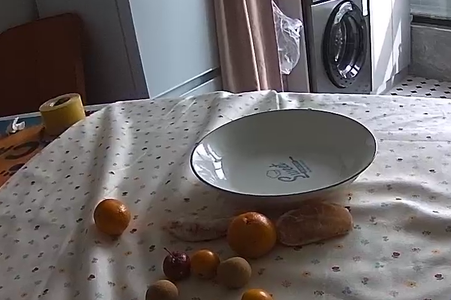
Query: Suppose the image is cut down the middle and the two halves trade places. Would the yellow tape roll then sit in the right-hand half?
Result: yes
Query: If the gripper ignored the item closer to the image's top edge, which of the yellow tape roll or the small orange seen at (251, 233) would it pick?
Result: the small orange
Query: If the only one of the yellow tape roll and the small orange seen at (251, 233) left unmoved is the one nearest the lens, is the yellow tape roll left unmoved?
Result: no
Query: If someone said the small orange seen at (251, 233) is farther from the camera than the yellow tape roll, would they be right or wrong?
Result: wrong
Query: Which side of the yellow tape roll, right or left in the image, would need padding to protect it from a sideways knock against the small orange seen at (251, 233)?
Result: right
